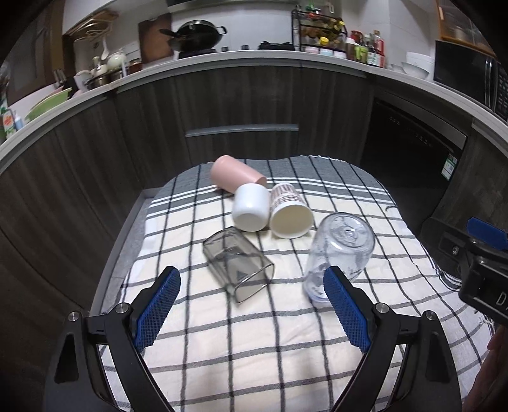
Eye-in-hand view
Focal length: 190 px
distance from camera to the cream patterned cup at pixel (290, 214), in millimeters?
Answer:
Looks like 306 millimeters.
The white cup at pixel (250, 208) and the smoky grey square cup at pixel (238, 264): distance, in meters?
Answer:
Looks like 0.107 meters.
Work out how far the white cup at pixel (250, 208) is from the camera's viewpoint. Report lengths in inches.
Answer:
I'd say 12.4 inches.
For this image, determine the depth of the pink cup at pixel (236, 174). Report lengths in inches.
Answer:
I'd estimate 15.1 inches.
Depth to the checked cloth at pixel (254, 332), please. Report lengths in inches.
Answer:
Estimated at 8.7 inches.
